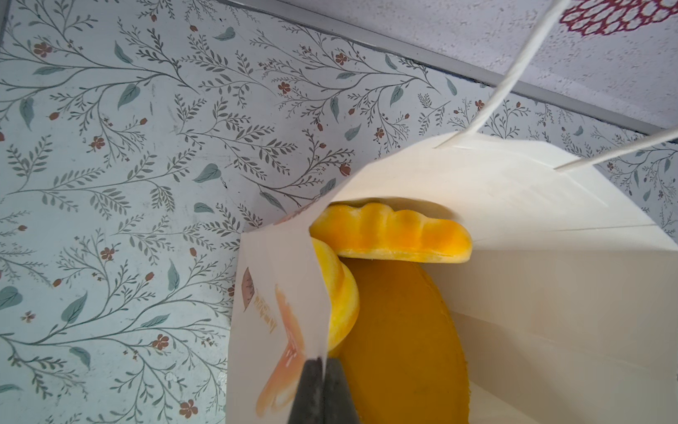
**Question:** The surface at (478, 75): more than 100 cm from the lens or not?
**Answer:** nope

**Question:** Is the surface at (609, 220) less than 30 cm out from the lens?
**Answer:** yep

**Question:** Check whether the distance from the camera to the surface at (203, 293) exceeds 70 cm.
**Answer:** nope

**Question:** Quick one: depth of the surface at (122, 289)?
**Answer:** about 28.9 cm

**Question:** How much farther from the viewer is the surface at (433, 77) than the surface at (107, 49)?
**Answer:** about 13.6 cm

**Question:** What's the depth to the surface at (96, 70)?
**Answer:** about 29.7 cm

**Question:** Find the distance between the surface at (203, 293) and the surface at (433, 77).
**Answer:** about 43.1 cm

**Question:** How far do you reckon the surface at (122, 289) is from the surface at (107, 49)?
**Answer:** about 25.3 cm

